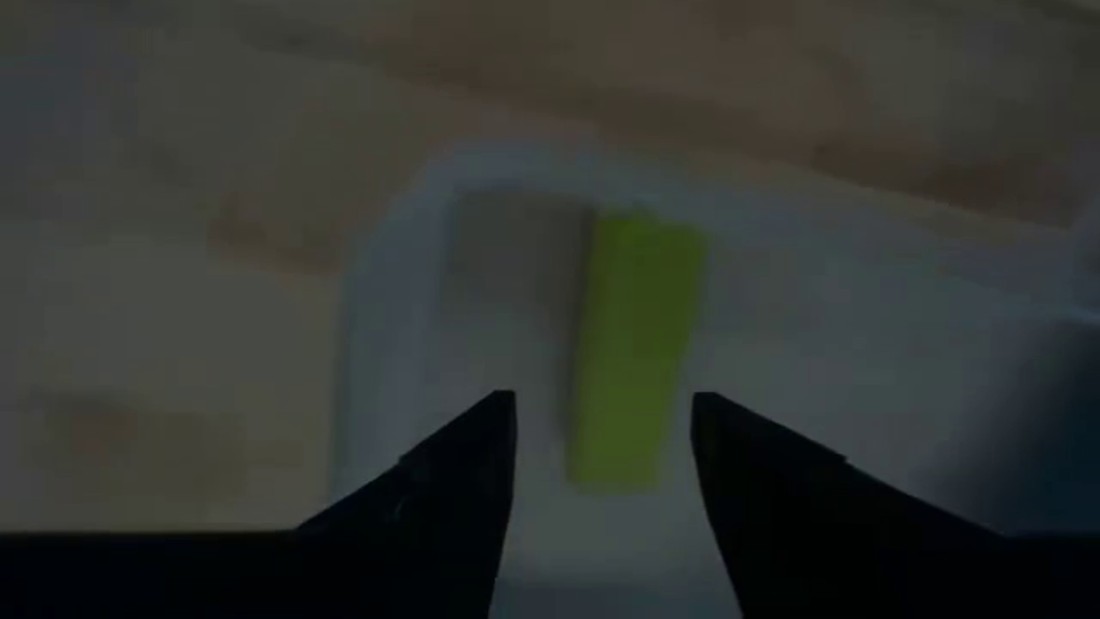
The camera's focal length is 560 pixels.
Width-wise, the yellow-green block near [640, 310] comes in at 0.03 m.
